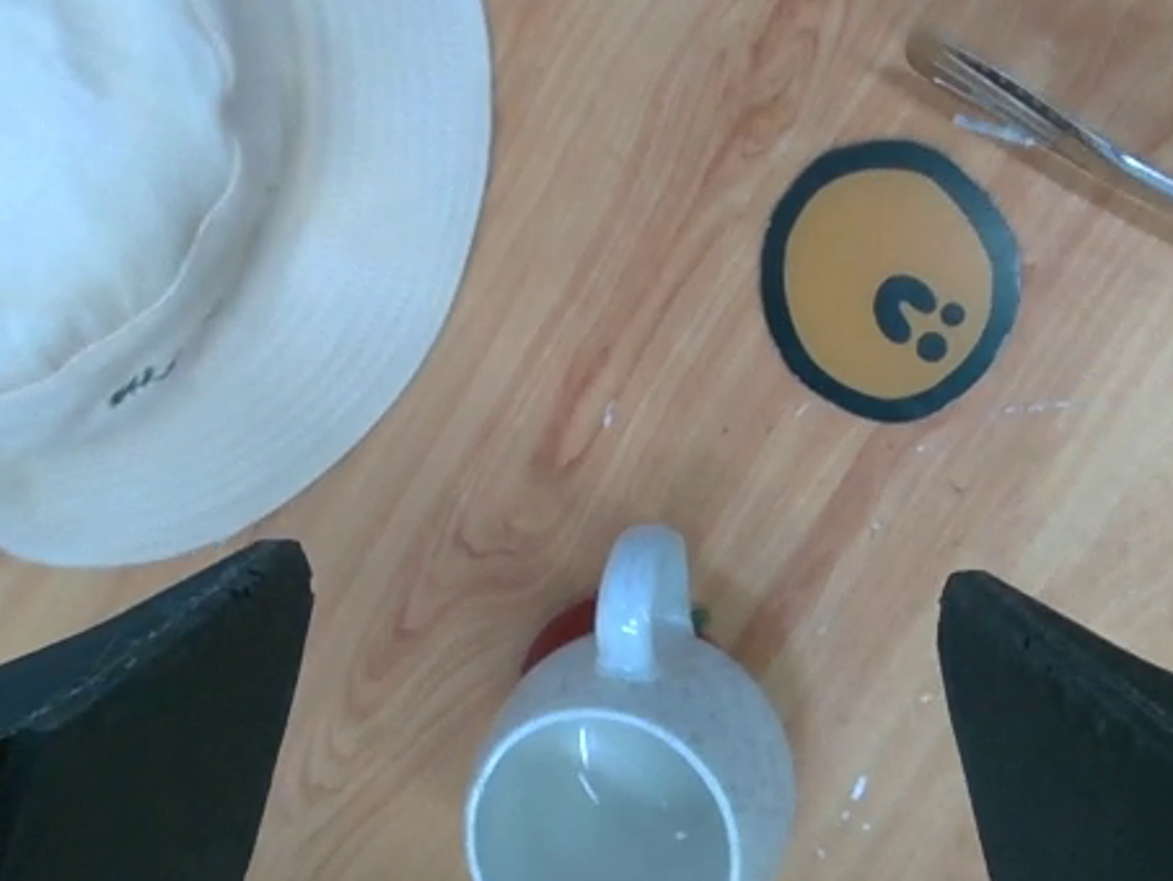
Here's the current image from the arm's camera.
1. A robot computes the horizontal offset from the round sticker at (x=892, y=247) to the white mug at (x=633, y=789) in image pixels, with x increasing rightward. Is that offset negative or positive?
negative
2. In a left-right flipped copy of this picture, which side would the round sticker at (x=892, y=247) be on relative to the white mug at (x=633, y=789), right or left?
left
